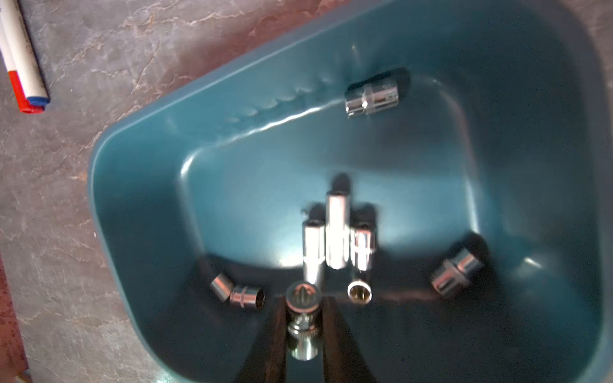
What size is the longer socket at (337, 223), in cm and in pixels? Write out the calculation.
Physical span ≈ 5.1 cm
Edge pixels: (337, 191), (337, 269)
Apparent span = 269 - 191 = 78 px
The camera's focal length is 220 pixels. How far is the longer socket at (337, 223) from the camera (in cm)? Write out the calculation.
Depth = focal length · physical span / apparent span = 220 · 5.1 / 78 = 14.4 cm
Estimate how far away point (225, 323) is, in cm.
17.9
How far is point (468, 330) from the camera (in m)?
0.116
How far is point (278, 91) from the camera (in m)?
0.122
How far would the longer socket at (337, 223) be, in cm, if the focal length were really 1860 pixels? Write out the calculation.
Depth = focal length · physical span / apparent span = 1860 · 5.1 / 78 = 121.6 cm
